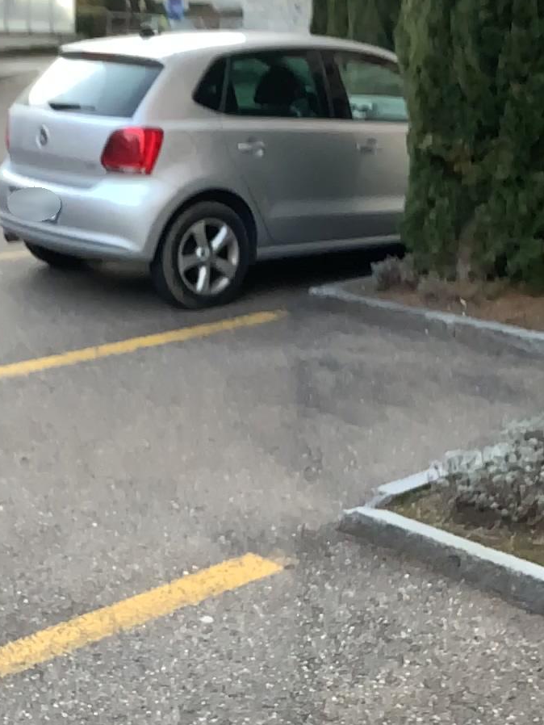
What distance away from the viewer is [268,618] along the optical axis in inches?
135

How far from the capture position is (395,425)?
4919mm

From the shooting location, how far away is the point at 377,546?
388 cm

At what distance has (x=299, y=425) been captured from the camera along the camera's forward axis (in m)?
4.91

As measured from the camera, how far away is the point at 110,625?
333 cm
